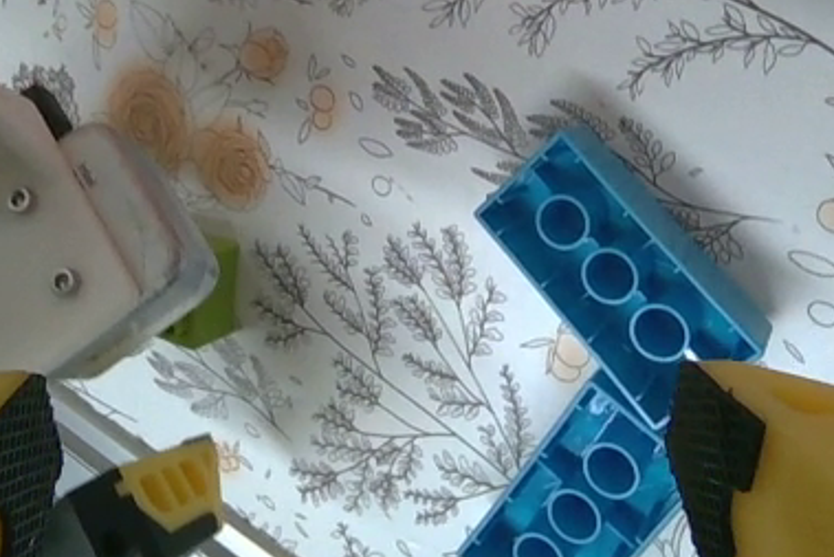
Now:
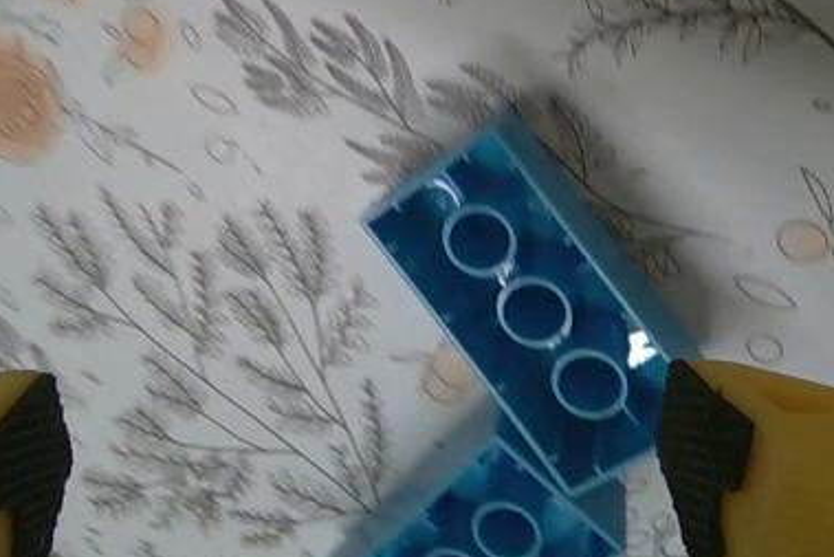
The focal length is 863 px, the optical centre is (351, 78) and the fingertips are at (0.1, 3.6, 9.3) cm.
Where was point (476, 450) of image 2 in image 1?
[578, 397]
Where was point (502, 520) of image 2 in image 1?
[606, 458]
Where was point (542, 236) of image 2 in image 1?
[619, 225]
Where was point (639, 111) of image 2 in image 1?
[689, 121]
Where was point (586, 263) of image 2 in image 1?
[650, 239]
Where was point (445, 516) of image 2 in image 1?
[560, 458]
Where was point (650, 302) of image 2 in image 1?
[710, 271]
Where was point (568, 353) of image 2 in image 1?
[641, 308]
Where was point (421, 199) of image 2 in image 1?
[516, 192]
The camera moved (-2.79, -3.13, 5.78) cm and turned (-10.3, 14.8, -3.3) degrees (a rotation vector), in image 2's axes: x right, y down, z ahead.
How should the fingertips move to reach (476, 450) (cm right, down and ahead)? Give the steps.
Same point in image 1: (578, 397)
Lens distortion: small
Without the rotation = (578, 397) rotated by (10.3, -14.8, 3.3) degrees = (332, 228)
Shift in y = 228 - 450 = -222 px
Pixels from centre = 228 - 78 = 150 px
Depth = (focal length · move down - pixels from centre · move ahead) / shift = (863 · (-3.13) - 150 · 5.78) / (-222) = (-2701.19 - 867) / (-222) = -3568.19 / (-222) = 16.1 cm
Right of the camera = (x - centre x) · depth / focal length = (476 - 351) · 16.1 / 863 = 2.3 cm
Down from the camera = (y - centre y) · depth / focal length = (450 - 78) · 16.1 / 863 = 6.9 cm
Offset = (right, down, depth) - fingertips = (2.3, 6.9, 16.1) - (0.1, 3.6, 9.3) = (2.2, 3.3, 6.8) cm
Between the fingers? no
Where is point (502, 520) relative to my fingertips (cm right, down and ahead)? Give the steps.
Same point in image 1: (606, 458)
Lens distortion: small
Without the rotation = (606, 458) rotated by (10.3, -14.8, 3.3) degrees = (352, 280)
Shift in y = 280 - 520 = -240 px
Pixels from centre = 280 - 78 = 202 px
Depth = (focal length · move down - pixels from centre · move ahead) / shift = (863 · (-3.13) - 202 · 5.78) / (-240) = (-2701.19 - 1167.56) / (-240) = -3868.75 / (-240) = 16.1 cm
Right of the camera = (x - centre x) · depth / focal length = (502 - 351) · 16.1 / 863 = 2.8 cm
Down from the camera = (y - centre y) · depth / focal length = (520 - 78) · 16.1 / 863 = 8.2 cm
Offset = (right, down, depth) - fingertips = (2.8, 8.2, 16.1) - (0.1, 3.6, 9.3) = (2.7, 4.6, 6.8) cm
Between the fingers? no
